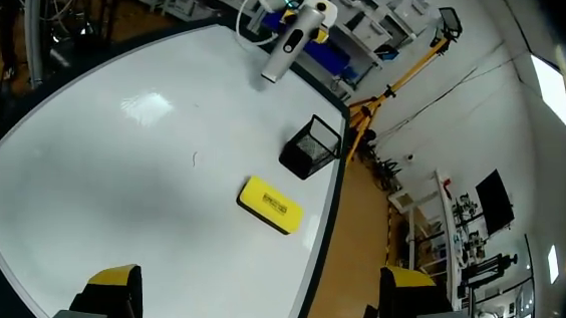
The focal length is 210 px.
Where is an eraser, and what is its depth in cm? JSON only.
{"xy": [271, 205], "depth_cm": 33.5}
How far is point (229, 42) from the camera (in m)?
0.578
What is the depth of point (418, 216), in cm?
274.6
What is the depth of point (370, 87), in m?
2.005
